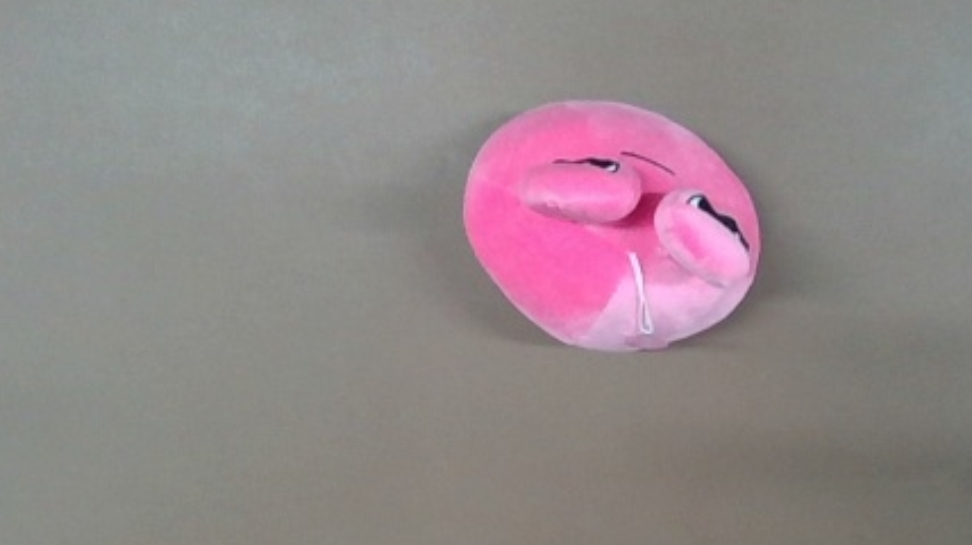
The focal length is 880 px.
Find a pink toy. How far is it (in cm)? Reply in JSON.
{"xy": [605, 219], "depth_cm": 45.2}
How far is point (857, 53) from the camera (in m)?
0.60
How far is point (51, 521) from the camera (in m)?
0.67
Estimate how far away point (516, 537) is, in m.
0.67
